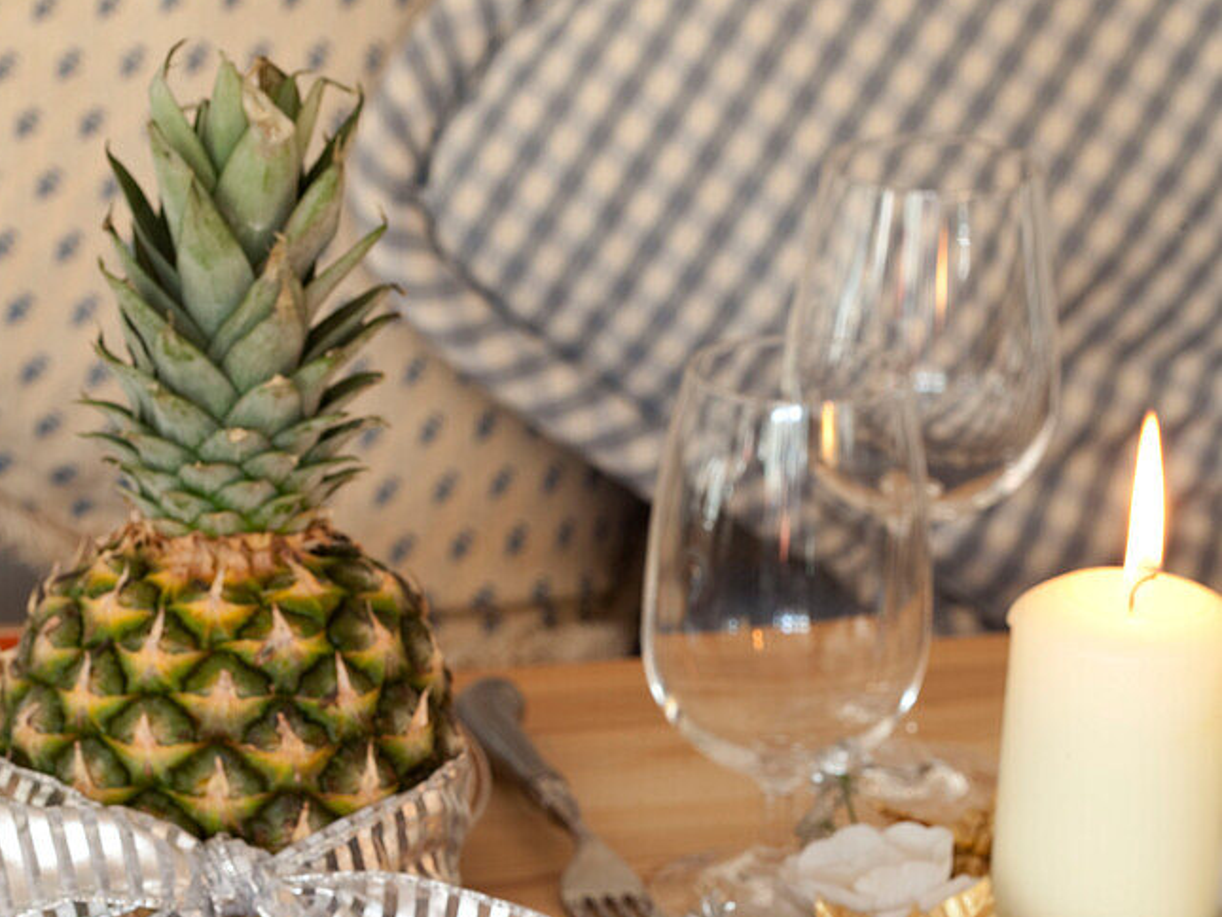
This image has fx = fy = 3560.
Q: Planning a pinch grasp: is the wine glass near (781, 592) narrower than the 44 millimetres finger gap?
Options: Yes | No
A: No
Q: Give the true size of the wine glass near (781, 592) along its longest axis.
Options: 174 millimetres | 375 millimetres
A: 174 millimetres
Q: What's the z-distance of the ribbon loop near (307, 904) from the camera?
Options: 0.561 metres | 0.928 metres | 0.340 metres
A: 0.928 metres
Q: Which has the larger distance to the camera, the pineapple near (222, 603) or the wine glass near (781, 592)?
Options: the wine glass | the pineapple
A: the wine glass
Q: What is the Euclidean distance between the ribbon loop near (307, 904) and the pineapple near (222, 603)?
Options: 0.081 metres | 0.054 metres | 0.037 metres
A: 0.081 metres
